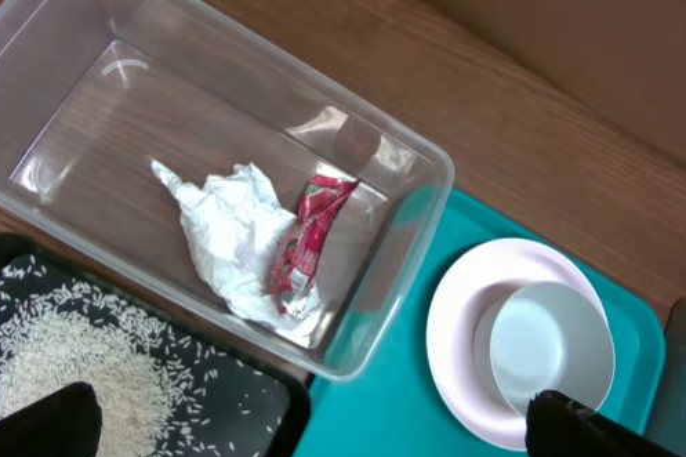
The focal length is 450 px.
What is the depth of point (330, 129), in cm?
36.3
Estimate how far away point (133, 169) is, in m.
0.378
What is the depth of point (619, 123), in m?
0.491
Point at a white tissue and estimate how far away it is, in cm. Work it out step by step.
Pixel: (236, 221)
Edges: (196, 268), (289, 227)
Size in the image = sqrt((289 - 196)**2 + (268 - 227)**2) = 102 px
Real size ~ 8.2 cm
Distance = focal length * real size / size in the image = 450 * 8.2 / 102 = 36.2 cm
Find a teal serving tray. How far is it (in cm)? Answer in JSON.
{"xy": [387, 446], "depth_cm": 38.4}
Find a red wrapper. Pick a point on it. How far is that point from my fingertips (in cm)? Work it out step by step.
Where the fingertips would meet: pixel (312, 408), depth ~ 9.5 cm
Red wrapper: pixel (329, 191), depth ~ 39.2 cm
Forward = object depth - fingertip depth = 39.2 - 9.5 = 29.7 cm
Right of the fingertips ~ 1.1 cm
Down from the fingertips ~ -8.5 cm
Straight-line distance = sqrt(forward**2 + right**2 + down**2) = sqrt(29.7**2 + 1.1**2 + (-8.5)**2) = 30.9 cm
